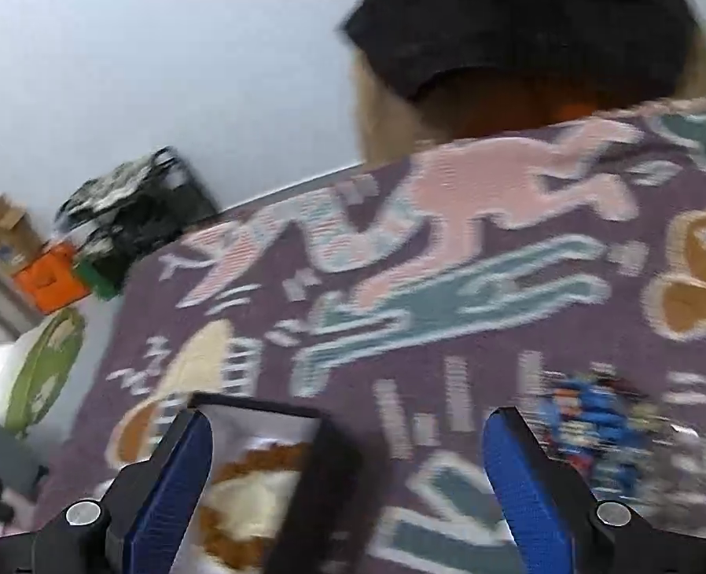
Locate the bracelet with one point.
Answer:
[237,546]

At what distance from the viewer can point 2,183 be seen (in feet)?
6.461

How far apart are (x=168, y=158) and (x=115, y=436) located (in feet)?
5.378

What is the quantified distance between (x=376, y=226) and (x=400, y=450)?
0.718 feet

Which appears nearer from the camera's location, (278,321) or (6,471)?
(278,321)

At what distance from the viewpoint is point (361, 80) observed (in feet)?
1.998

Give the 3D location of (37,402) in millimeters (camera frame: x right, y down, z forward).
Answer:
(-1479, 537, 1878)

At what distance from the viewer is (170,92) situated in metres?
1.662

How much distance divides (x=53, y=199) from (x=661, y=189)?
2455 mm

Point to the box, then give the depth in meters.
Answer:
(311, 527), 0.233 meters

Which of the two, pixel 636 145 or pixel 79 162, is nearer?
pixel 636 145

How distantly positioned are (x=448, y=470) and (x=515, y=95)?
1.814 ft

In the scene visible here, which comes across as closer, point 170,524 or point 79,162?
point 170,524

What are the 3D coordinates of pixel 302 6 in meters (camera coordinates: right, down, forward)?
(-0.167, -0.943, 1.430)

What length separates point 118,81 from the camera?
5.299 feet

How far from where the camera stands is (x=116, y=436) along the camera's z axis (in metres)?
0.384

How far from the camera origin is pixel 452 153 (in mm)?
419

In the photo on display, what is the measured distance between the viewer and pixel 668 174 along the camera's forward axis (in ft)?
1.078

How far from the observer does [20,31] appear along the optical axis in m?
1.414
